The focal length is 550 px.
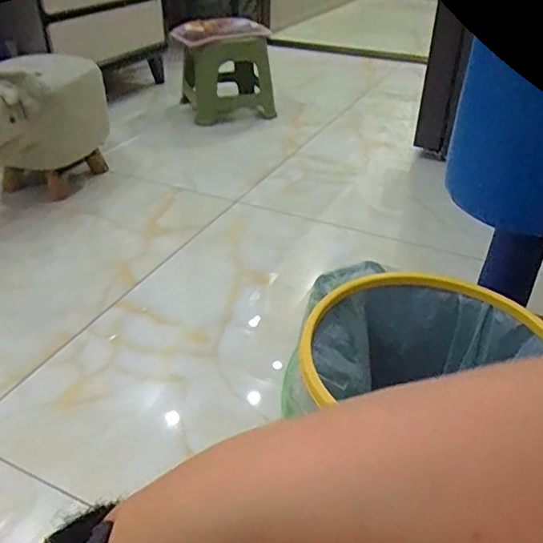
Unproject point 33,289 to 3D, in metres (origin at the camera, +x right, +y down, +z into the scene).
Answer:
(-0.456, 0.034, 1.058)

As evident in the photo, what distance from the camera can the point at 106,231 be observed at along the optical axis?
47.41 inches

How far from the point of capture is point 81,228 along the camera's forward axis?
123.5 centimetres

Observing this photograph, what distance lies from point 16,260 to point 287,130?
3.154ft

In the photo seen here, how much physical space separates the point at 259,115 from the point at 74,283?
37.02 inches

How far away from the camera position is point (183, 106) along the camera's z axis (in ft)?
6.457

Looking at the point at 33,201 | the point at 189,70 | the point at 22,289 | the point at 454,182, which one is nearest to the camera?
the point at 454,182

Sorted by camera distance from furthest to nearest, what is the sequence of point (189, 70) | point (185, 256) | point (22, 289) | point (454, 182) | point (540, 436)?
point (189, 70) > point (185, 256) > point (22, 289) > point (454, 182) > point (540, 436)

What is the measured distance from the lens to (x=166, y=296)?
1.152 metres

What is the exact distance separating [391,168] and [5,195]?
3.306 ft

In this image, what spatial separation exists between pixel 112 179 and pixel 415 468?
1472 mm

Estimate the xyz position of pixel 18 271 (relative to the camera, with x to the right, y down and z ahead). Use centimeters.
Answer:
(-49.2, -0.1, 107.2)

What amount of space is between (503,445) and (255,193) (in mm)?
1412

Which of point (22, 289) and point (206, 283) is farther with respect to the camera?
point (206, 283)

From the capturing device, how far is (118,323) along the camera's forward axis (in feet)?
3.267

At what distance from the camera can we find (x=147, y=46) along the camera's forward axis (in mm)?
2110

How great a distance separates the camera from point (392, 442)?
0.115m

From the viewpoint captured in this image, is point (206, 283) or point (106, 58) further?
point (106, 58)

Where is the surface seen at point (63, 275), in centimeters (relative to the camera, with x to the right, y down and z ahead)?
(-40.7, 0.9, 108.4)

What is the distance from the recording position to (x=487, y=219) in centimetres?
76.7

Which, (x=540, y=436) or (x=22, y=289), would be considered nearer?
(x=540, y=436)

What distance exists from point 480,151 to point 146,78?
1797 mm

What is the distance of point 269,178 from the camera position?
1.521 meters
